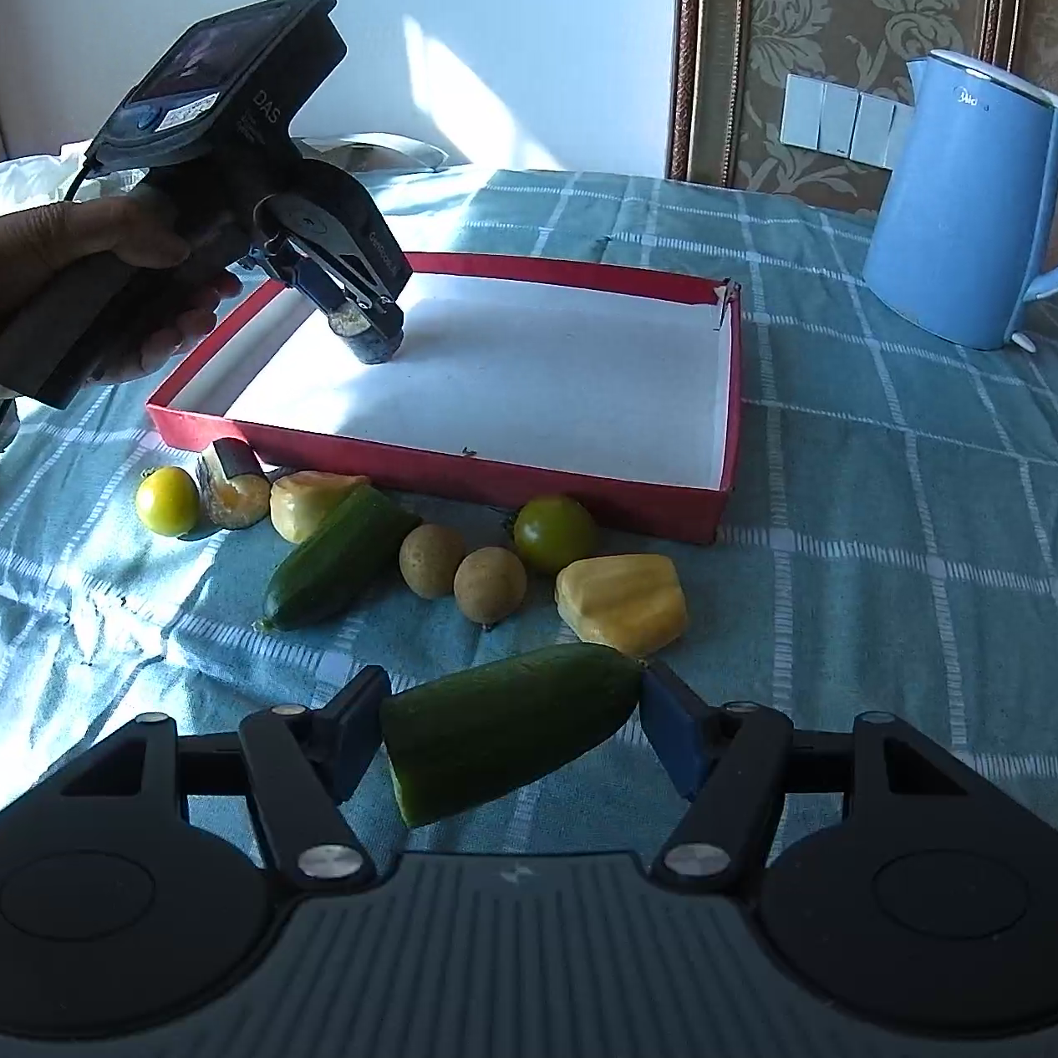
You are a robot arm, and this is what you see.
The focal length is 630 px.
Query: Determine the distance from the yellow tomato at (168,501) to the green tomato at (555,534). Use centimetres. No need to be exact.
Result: Roughly 19 centimetres
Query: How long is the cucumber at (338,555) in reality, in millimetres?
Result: Roughly 74 millimetres
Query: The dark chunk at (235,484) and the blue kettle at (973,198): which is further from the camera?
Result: The blue kettle
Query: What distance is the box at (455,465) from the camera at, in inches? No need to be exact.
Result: Roughly 11 inches
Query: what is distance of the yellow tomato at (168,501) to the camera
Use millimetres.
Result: Roughly 275 millimetres
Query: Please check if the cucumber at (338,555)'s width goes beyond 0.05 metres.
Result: No
